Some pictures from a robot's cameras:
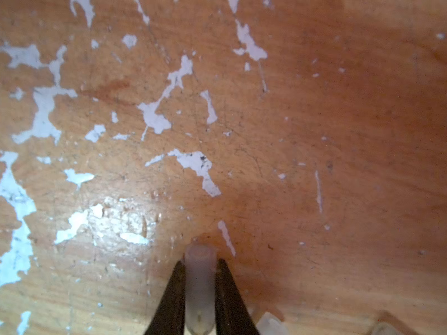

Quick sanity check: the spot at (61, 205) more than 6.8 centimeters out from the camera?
yes

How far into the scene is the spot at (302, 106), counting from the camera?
9.5 centimeters

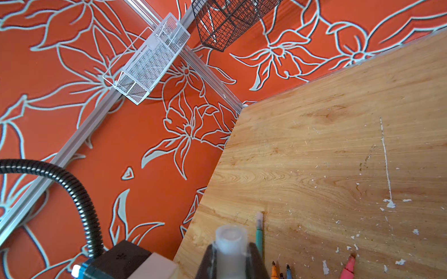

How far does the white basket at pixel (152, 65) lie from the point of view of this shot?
58.5 centimeters

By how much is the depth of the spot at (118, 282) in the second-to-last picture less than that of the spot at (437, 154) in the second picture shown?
18.1 centimeters

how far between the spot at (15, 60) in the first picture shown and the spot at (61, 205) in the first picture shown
6.7 centimeters

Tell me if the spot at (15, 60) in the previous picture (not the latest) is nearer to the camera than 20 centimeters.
yes

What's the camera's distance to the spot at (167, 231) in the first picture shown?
9.4 centimeters

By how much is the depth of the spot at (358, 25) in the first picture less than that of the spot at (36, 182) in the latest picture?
39.5 centimeters

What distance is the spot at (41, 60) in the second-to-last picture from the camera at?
7.7 centimeters

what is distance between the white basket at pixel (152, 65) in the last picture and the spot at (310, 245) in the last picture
59.3 centimeters

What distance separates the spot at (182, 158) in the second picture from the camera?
74.0 centimeters

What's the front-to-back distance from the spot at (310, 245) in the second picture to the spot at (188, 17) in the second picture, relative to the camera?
30.5 centimeters

